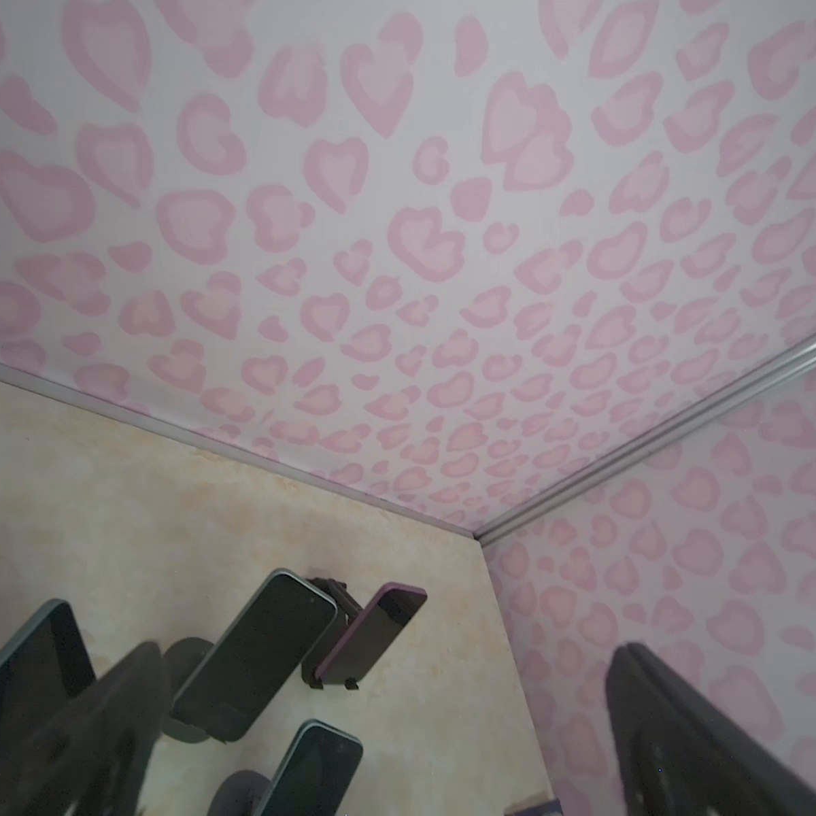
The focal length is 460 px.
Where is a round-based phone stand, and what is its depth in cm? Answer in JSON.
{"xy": [183, 655], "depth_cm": 45.0}
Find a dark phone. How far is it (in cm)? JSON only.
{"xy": [387, 613], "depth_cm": 50.7}
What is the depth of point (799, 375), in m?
0.731
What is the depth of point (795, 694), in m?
0.626
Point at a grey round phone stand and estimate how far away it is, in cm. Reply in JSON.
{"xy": [242, 789], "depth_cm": 42.7}
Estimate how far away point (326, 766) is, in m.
0.392
